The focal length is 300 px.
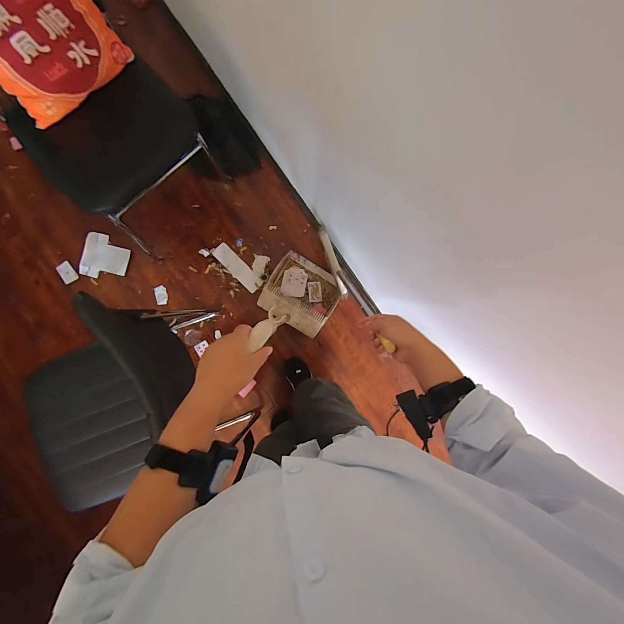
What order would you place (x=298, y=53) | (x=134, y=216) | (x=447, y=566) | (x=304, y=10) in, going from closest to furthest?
(x=447, y=566)
(x=304, y=10)
(x=298, y=53)
(x=134, y=216)

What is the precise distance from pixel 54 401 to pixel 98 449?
0.601 feet

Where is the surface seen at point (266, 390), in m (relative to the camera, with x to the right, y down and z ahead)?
(-0.191, 0.329, 1.275)

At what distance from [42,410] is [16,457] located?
0.823 meters

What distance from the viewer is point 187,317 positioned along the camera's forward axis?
1202mm

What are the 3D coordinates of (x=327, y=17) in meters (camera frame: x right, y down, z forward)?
(0.033, -0.632, 0.649)

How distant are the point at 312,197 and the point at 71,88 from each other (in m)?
0.715

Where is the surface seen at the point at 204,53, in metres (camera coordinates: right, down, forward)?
(-0.408, -0.983, 1.148)

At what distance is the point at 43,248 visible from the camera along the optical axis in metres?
1.179

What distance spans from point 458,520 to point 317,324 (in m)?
0.968

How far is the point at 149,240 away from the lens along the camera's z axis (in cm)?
118.9

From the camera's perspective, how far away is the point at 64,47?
2.334 ft

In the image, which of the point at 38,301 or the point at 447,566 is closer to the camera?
the point at 447,566

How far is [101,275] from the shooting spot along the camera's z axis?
1.185 m

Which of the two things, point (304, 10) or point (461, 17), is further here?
point (304, 10)

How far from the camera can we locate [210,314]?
1.224m

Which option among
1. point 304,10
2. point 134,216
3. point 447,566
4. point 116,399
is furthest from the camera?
point 134,216

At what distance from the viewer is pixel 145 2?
4.170 feet

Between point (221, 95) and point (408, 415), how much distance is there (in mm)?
1304

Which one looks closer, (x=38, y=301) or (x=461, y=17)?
(x=461, y=17)

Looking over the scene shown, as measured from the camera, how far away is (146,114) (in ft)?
2.883

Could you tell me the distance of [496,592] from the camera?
0.509 feet

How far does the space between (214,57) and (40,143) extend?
0.678m
